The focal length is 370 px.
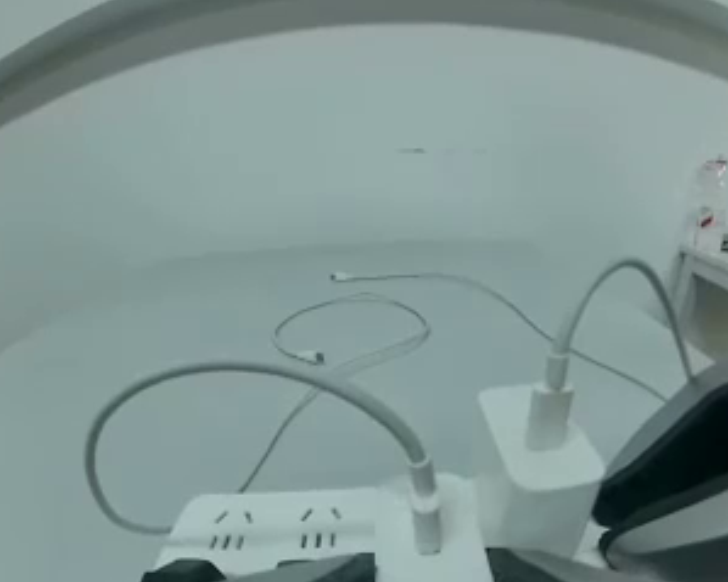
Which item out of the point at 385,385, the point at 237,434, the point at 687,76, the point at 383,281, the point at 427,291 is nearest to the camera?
the point at 237,434

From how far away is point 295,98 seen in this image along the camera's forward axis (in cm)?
100.9

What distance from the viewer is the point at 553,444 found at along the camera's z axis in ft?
0.283

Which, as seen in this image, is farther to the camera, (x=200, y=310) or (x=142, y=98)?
(x=142, y=98)

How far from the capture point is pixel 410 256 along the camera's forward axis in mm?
788

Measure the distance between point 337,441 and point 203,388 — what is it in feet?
0.530

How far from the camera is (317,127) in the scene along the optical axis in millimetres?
1023

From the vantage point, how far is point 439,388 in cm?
30.2

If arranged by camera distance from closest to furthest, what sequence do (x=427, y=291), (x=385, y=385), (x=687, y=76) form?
1. (x=385, y=385)
2. (x=427, y=291)
3. (x=687, y=76)

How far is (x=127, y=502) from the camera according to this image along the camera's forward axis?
203 millimetres

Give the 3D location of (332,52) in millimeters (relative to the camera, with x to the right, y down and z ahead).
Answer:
(-100, -646, 966)

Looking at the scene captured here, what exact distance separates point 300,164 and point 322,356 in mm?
820

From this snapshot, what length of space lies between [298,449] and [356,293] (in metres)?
0.341

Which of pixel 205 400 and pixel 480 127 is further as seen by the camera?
pixel 480 127

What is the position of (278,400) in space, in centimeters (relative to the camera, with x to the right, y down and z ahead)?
(-7.4, 9.1, 30.4)

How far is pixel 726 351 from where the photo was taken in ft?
3.263

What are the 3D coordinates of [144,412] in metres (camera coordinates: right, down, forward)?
(-0.202, 0.100, 0.306)

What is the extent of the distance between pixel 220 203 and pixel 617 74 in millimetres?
1187

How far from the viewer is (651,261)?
97.4 cm

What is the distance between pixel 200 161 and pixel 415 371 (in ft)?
3.357

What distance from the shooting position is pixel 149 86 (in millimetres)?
1040

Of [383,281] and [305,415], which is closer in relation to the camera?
[305,415]

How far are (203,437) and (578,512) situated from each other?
0.887ft
